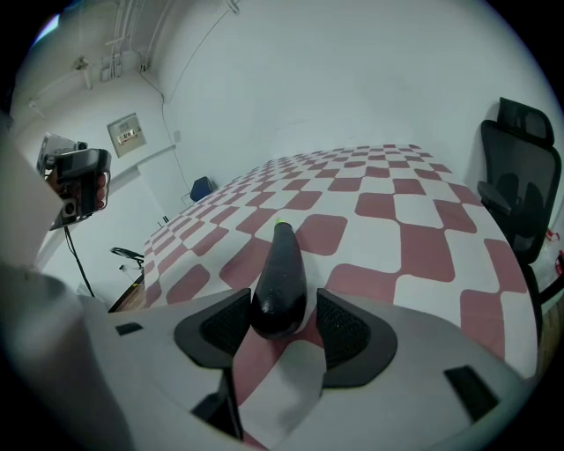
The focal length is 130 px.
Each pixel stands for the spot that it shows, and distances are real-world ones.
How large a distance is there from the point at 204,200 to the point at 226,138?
2.748 ft

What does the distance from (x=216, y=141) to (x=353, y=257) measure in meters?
1.552

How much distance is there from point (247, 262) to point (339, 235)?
0.437 ft

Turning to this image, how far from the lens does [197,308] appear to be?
6.1cm

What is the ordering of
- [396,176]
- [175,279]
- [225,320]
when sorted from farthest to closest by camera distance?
[396,176] → [175,279] → [225,320]

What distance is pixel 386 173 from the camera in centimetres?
27.0

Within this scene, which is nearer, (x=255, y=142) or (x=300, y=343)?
(x=300, y=343)

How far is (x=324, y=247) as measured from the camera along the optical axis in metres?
0.161

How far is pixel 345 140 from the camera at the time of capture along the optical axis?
628 mm

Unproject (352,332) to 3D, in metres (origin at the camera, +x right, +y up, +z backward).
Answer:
(0.040, -0.063, -0.059)

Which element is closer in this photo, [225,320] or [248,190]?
[225,320]

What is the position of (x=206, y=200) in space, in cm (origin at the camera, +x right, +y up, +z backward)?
(-36.5, 11.7, -58.2)

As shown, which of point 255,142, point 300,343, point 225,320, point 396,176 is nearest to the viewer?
point 225,320

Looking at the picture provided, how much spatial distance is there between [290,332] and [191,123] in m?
1.985

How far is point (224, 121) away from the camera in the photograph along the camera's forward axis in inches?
37.30

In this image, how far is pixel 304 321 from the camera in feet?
0.330

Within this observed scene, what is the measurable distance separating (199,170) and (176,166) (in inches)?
22.87

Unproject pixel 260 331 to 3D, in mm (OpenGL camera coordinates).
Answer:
(-17, -83, -86)

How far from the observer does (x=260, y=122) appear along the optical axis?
0.817 metres

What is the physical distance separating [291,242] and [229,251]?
12.4 centimetres

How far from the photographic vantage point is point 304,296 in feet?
0.334

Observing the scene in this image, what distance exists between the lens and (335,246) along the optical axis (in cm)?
15.8
